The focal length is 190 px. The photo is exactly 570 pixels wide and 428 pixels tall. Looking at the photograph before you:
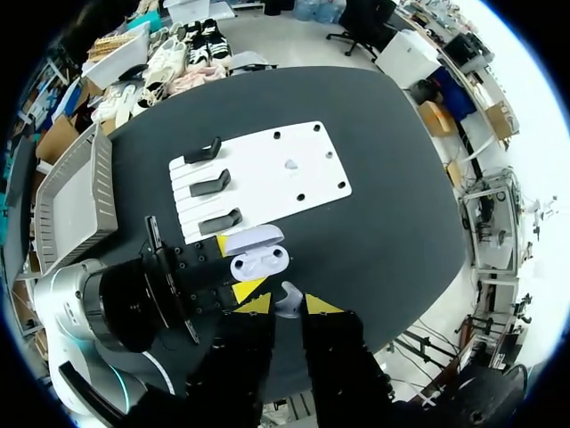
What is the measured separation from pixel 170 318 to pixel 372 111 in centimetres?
54.4

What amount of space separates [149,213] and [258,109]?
0.286 meters

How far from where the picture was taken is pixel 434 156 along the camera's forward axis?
1.329 feet

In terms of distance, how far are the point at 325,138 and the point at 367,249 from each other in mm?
225

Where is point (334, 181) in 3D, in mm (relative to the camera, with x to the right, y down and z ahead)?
(81, -76, 323)

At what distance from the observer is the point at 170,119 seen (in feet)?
0.939

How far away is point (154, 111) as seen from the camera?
0.919ft

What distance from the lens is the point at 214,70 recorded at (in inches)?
18.97

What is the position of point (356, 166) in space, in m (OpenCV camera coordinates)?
(0.134, -0.114, 0.344)

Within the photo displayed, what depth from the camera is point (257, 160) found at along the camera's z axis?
0.301 meters

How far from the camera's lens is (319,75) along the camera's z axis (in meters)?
0.359

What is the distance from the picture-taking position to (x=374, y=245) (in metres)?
0.335

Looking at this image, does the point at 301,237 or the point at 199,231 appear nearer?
the point at 199,231

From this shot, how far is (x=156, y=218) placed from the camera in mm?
268

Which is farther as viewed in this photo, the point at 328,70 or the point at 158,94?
the point at 158,94

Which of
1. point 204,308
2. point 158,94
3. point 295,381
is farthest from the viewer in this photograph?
point 158,94

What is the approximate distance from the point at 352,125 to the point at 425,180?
0.239 meters

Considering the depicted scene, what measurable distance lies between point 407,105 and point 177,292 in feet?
2.266

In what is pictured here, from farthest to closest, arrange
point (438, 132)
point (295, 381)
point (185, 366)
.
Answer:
point (438, 132) → point (295, 381) → point (185, 366)

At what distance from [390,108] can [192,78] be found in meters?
0.668

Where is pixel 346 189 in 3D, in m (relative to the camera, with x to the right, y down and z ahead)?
(0.103, -0.063, 0.326)

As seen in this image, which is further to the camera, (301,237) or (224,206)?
(301,237)

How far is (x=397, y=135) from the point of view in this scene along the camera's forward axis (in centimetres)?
37.9
